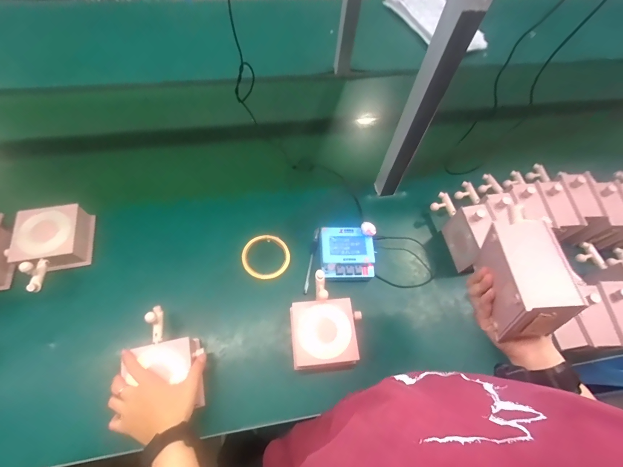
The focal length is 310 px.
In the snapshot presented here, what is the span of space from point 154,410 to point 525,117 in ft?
3.782

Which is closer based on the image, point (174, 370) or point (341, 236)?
point (174, 370)

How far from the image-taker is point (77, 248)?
567mm

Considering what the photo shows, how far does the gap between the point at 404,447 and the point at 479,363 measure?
41.7 cm

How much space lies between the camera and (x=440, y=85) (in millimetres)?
448

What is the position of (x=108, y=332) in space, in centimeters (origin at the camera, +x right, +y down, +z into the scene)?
(-39.4, 19.1, 60.6)

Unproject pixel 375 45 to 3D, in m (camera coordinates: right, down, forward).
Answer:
(0.266, -0.777, 1.292)

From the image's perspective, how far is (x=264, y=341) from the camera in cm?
57.2

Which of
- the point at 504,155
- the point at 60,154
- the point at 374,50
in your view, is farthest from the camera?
the point at 374,50

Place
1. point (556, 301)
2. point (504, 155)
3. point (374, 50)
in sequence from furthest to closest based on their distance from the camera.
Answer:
point (374, 50) > point (504, 155) > point (556, 301)

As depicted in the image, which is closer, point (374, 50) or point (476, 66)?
point (476, 66)

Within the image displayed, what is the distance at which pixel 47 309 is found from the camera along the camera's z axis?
58.0 centimetres

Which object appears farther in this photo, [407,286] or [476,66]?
[476,66]

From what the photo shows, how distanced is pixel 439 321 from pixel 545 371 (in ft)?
0.791

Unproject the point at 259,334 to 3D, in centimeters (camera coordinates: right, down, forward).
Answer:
(-9.5, 18.6, 57.5)

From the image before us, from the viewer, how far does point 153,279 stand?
0.670m

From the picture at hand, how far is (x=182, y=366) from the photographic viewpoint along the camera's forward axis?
0.484m

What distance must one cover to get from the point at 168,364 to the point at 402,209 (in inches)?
21.17

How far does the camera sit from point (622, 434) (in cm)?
19.9

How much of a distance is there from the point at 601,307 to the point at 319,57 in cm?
84.2

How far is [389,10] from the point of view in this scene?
108.6 cm

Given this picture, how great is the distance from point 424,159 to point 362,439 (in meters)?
1.047

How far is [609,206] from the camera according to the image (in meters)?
0.610
